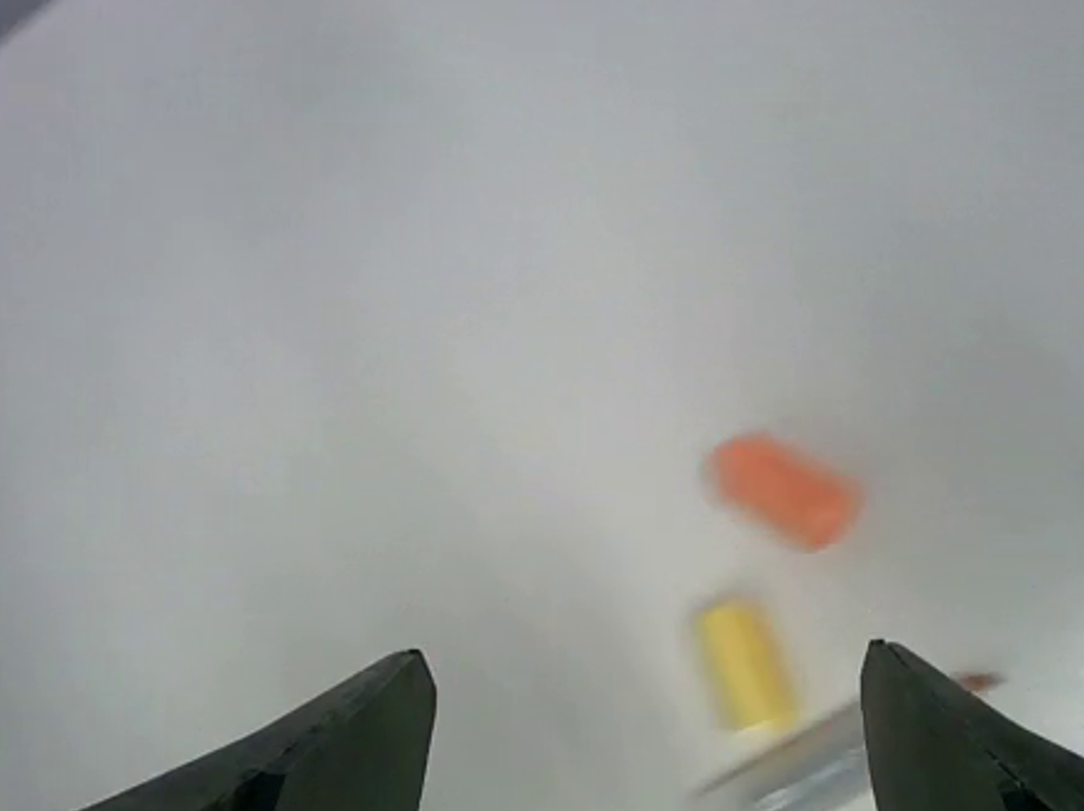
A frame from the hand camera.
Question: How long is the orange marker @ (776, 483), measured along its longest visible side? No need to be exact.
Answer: 5 cm.

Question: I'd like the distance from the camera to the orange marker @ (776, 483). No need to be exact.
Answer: 31 cm.

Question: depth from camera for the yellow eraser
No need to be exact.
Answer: 30 cm.

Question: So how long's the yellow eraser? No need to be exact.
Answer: 4 cm.

